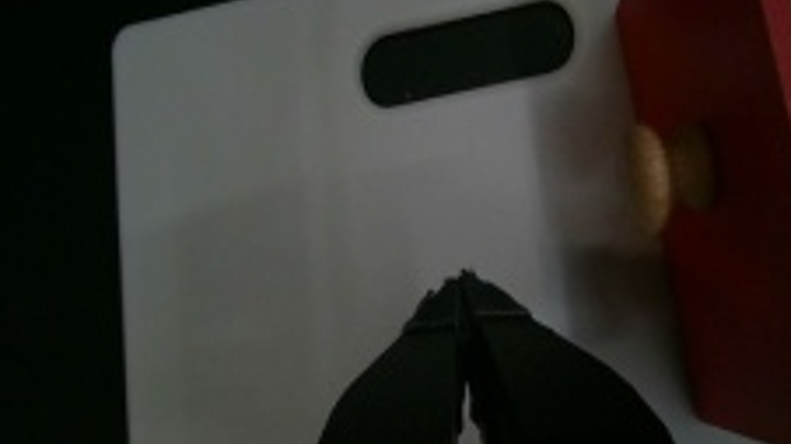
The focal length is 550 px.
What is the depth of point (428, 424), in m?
0.081
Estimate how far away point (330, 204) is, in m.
0.210
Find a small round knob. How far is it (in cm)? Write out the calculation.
Position in the image: (666, 173)
Opposite edges: (631, 178), (712, 178)
Apparent size = 712 − 631 = 81 px
Physical size ≈ 2.1 cm
Depth = focal length × physical size ÷ apparent size = 550 × 2.1 ÷ 81 = 14.3 cm
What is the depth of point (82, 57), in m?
0.230
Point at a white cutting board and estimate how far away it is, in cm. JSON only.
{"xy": [281, 225], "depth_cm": 21.1}
